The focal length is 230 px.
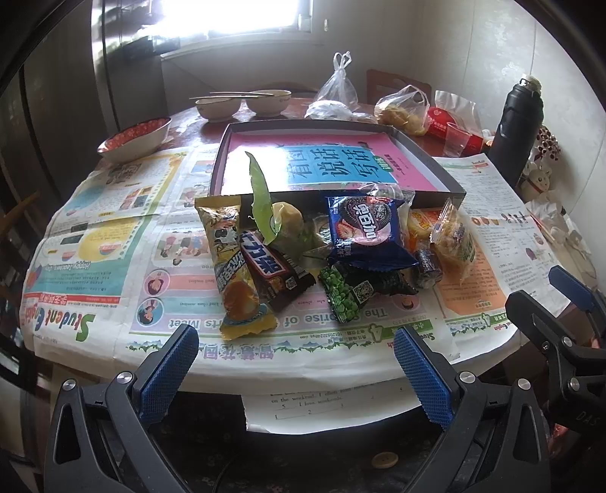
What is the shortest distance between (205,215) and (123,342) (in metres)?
0.124

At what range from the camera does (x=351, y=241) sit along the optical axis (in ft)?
0.512

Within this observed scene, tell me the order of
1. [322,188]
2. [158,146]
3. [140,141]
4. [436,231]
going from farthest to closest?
[158,146] > [140,141] > [322,188] > [436,231]

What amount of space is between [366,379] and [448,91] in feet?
4.665

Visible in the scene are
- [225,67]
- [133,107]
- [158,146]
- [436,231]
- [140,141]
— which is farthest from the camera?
[225,67]

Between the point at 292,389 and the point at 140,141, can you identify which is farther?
the point at 140,141

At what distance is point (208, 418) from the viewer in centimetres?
14.2

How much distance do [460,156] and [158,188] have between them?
2.031ft

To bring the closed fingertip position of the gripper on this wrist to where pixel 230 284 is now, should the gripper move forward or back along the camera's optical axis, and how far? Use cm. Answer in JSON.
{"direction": "forward", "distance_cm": 2.3}

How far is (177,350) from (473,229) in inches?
13.42

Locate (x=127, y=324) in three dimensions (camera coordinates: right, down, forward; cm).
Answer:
(-14.2, 5.3, 15.1)

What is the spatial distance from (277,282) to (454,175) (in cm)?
40.5

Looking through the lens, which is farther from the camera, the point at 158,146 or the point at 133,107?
the point at 133,107

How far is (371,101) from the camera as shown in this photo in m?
1.018

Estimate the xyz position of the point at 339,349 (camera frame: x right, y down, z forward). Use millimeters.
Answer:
(29, 62, 152)

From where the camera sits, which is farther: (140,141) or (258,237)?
(140,141)

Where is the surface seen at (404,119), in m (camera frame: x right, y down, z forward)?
(0.257, -0.339, 0.450)

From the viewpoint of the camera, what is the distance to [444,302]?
0.181 m

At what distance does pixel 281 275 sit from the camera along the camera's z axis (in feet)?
0.574

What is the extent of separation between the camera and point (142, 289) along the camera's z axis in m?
0.174

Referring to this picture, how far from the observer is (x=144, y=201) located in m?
0.255

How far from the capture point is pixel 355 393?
0.458ft

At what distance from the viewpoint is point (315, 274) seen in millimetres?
195

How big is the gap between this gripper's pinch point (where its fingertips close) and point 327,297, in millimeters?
55

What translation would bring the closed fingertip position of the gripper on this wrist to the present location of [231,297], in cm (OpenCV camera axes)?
(-4.5, -1.0, 2.1)

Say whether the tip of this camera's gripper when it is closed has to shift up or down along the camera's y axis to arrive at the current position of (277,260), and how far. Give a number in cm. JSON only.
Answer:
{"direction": "up", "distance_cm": 3.4}
